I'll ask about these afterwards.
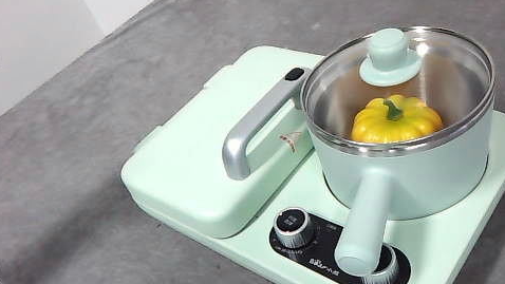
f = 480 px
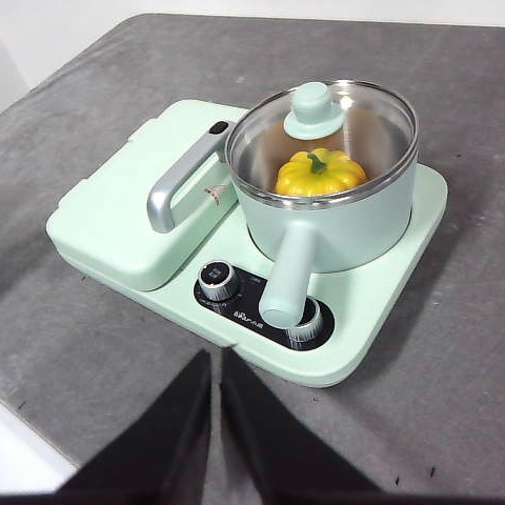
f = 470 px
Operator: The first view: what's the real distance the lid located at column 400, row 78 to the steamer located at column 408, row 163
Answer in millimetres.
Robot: about 69 mm
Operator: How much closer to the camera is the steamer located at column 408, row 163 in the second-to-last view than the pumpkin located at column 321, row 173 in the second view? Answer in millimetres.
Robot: 59 mm
